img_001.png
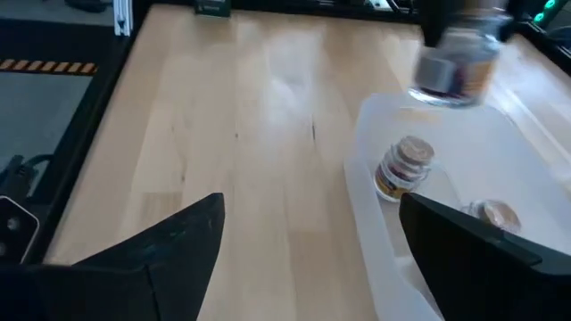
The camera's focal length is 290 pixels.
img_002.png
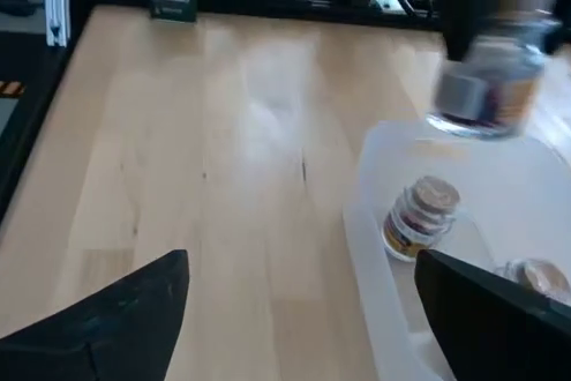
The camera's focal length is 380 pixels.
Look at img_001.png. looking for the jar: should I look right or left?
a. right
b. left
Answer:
a. right
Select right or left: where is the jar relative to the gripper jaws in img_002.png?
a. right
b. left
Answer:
a. right
